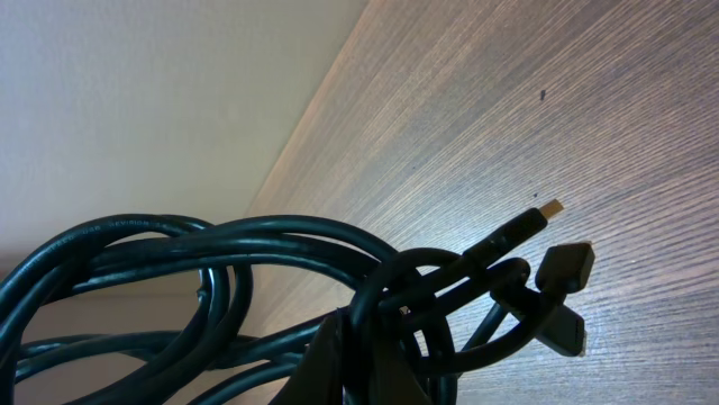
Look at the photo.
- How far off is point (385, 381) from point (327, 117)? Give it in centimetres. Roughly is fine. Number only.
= 47
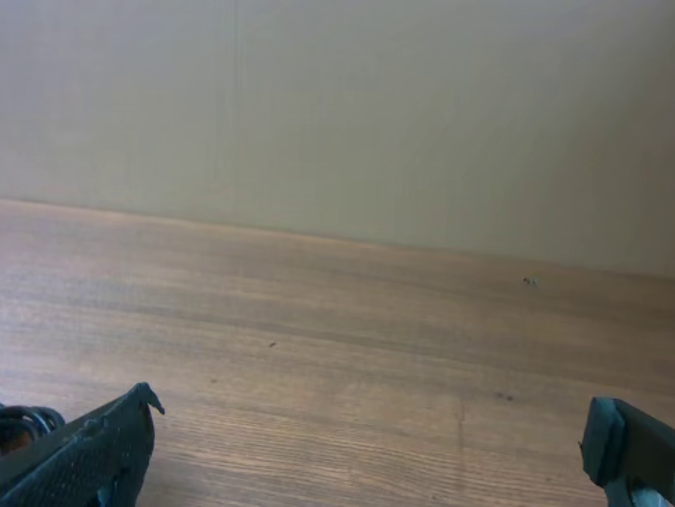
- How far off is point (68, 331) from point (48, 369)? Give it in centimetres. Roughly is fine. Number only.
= 5
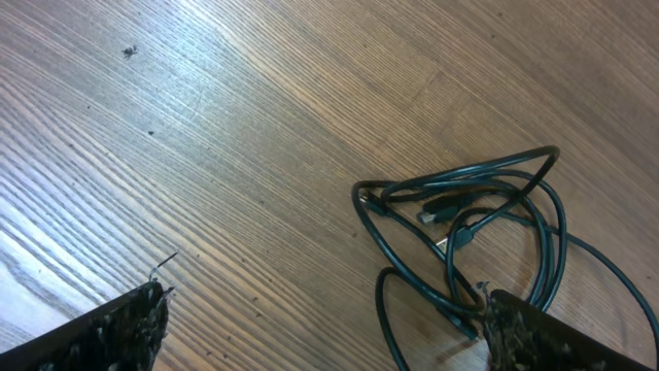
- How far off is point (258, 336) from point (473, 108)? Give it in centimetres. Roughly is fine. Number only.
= 27
